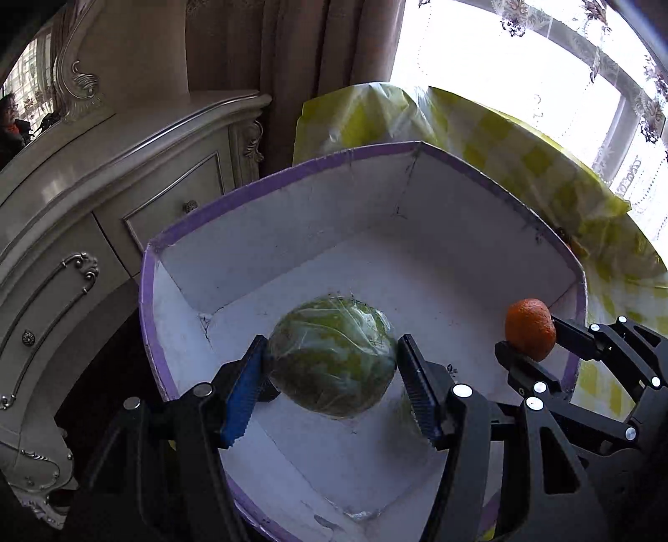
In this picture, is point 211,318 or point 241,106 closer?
point 211,318

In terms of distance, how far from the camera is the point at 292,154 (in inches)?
18.93

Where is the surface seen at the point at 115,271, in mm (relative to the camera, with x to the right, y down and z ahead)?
(-355, -9, 301)

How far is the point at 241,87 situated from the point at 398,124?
438 millimetres

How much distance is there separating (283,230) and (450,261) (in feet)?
0.693

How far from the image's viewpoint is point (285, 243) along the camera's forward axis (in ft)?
0.806

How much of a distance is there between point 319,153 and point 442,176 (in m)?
0.148

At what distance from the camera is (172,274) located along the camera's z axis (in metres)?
0.165

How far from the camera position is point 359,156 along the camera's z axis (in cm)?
23.3

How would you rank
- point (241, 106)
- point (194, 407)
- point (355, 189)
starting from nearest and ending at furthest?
point (194, 407) → point (355, 189) → point (241, 106)

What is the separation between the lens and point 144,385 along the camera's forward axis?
2.399ft

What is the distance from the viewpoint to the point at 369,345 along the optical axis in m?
0.096

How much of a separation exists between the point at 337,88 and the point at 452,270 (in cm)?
37.3

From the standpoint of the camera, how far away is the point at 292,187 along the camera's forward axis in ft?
0.676

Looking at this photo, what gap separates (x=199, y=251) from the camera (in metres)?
0.176

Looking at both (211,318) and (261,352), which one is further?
(211,318)

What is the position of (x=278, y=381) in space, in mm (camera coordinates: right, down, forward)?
(-24, 43, 99)

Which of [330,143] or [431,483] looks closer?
[431,483]

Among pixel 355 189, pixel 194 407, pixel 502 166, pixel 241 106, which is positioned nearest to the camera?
pixel 194 407

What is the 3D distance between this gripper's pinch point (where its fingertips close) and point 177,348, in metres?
0.097

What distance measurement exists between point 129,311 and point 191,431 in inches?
44.53

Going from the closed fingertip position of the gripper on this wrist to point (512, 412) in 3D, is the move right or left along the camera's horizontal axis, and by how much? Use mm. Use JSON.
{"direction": "right", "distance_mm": 60}

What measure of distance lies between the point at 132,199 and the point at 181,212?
10.8cm

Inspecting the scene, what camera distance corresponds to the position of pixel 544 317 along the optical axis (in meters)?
0.117

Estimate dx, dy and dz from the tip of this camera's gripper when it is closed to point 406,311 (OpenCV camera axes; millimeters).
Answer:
(73, 1, 130)

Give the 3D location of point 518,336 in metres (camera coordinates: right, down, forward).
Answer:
(0.108, 0.036, 0.122)

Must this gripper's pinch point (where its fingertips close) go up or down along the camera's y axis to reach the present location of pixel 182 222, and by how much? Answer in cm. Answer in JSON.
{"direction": "up", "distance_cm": 7.1}
